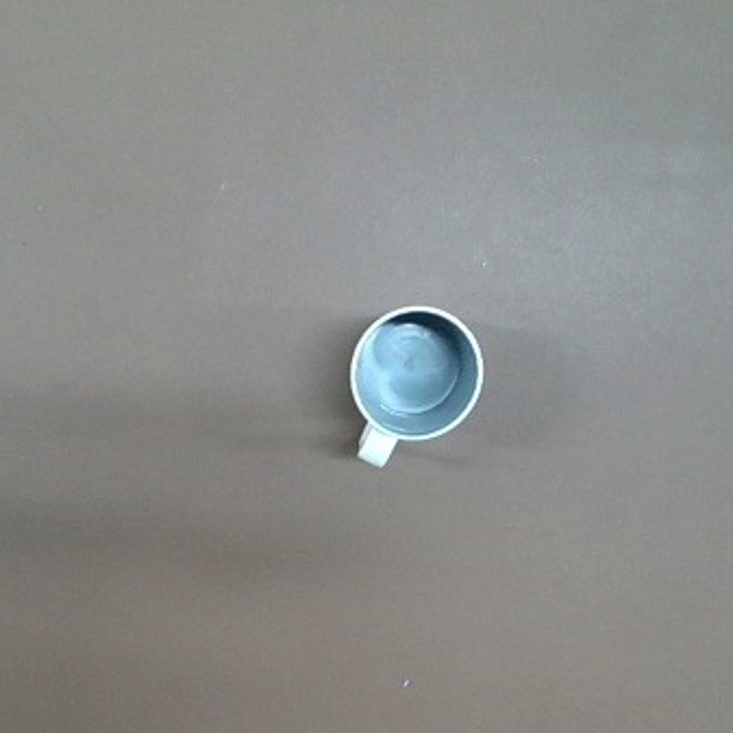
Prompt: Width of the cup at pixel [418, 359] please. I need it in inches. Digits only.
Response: 3.6

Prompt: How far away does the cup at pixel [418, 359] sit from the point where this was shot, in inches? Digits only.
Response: 24.1

